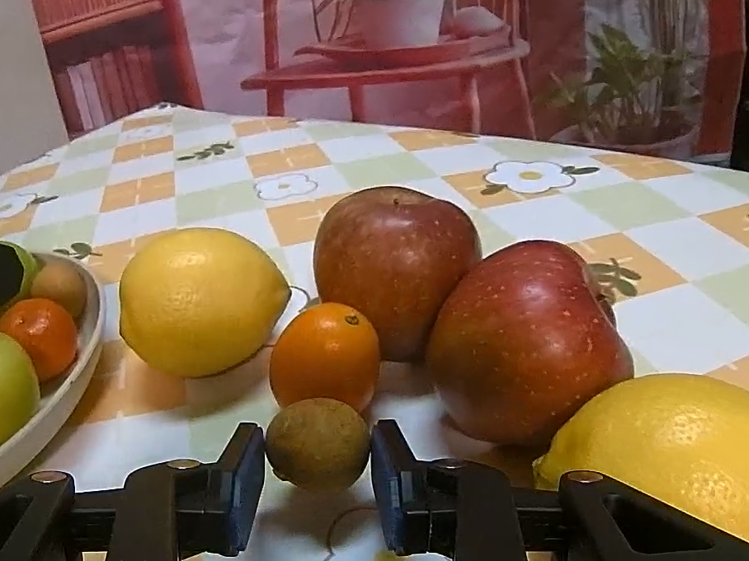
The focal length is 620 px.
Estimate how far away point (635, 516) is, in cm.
7.7
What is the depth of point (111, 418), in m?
0.221
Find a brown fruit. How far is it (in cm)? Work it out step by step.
Pixel: (318, 442)
Edges: (318, 398), (318, 490)
Apparent size = 490 - 398 = 92 px
Actual size ≈ 2.2 cm
Depth = focal length · actual size / apparent size = 620 · 2.2 / 92 = 14.8 cm
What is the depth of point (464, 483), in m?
0.094
